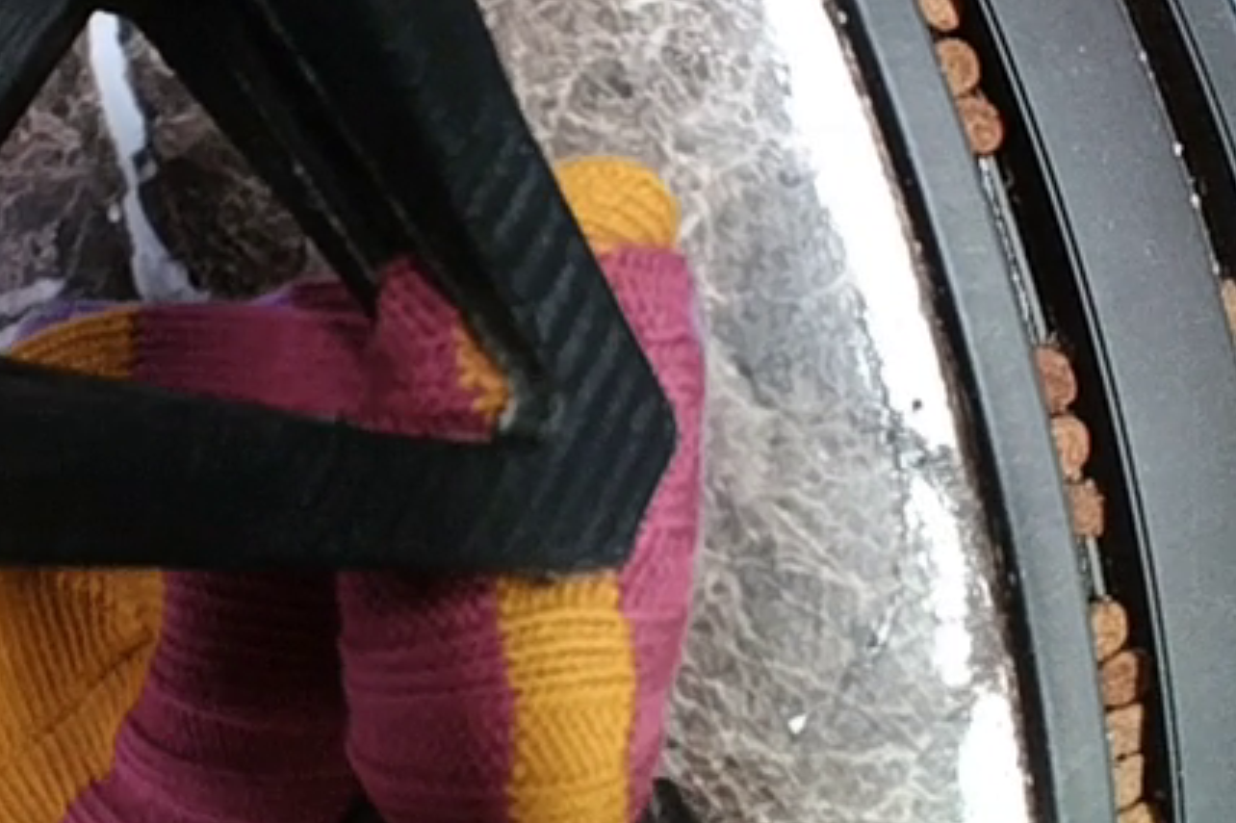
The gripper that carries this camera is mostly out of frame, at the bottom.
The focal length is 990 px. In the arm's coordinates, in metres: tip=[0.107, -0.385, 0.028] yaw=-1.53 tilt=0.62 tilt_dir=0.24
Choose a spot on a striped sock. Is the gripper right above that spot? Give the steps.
Striped sock: at (463, 700)
Spot straight below the gripper: (517, 815)
Error right in the image ≈ -0.001 m
Error up in the image ≈ 0.017 m
Image right, in the arm's axes = (cos(yaw), sin(yaw)) = (cos(-1.53), sin(-1.53)) = (0.041, -0.999)
Image up, in the arm's axes = (-sin(yaw), cos(yaw)) = (0.999, 0.041)
Move = error right × image right + error up × image up = -0.001 × (0.041, -0.999) + 0.017 × (0.999, 0.041) = (0.017, 0.002) m
Goal = tip + move = (0.107, -0.385) + (0.017, 0.002) = (0.124, -0.383) m
Length of the move = √(0.017² + 0.002²) = 0.017 m
Lined up (within 0.02 m)? 0.017 < 0.02, so yes
